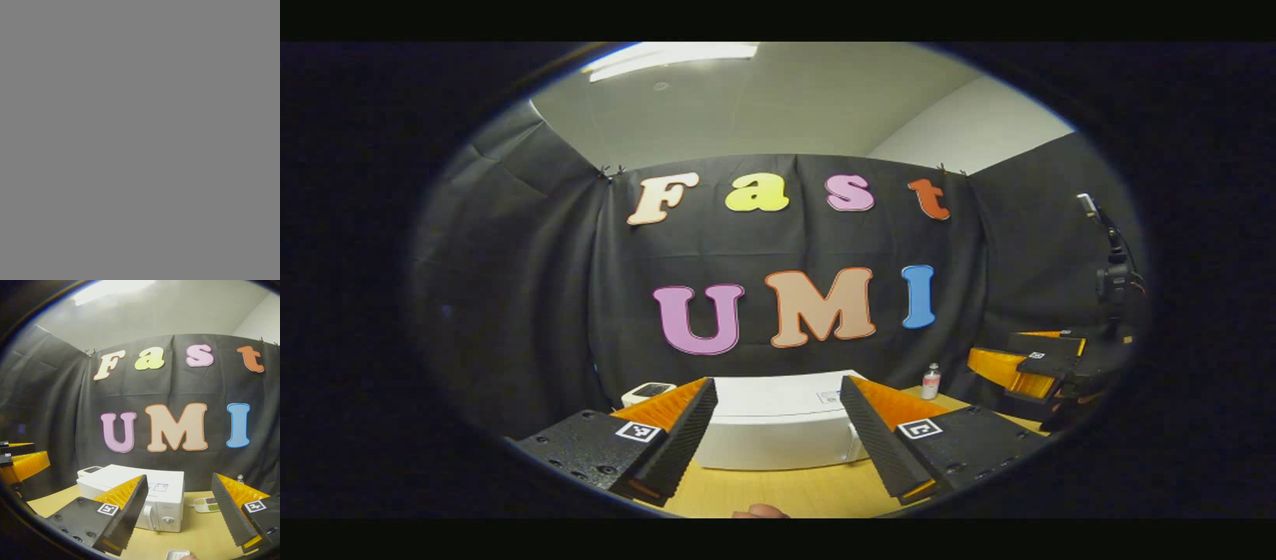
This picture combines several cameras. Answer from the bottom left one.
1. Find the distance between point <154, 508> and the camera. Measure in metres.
Somewhere near 0.320 m.
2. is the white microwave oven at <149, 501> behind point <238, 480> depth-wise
No
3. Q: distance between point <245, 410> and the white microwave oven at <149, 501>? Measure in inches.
roughly 29.4 in
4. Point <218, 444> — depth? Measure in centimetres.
About 62.1 cm.
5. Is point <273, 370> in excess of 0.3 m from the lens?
Yes
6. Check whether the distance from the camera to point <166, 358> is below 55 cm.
No
